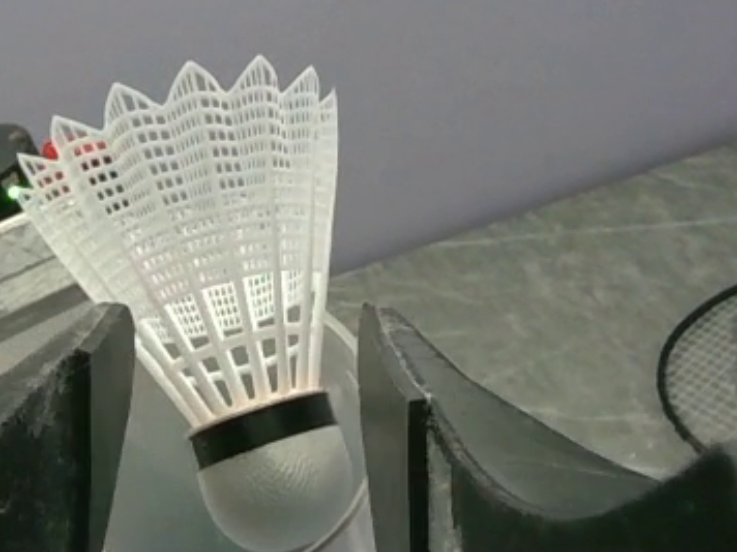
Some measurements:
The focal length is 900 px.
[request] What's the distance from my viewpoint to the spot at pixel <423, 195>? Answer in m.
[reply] ~0.894 m.
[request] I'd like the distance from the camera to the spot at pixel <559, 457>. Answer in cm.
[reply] ~8.5 cm.
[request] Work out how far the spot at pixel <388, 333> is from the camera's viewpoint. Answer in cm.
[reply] ~12.6 cm.
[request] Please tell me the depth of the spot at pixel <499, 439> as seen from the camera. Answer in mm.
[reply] ~89 mm.
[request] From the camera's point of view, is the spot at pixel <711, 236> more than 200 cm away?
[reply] Nope.
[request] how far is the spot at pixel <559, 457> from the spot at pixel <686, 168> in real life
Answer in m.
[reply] ~0.894 m.
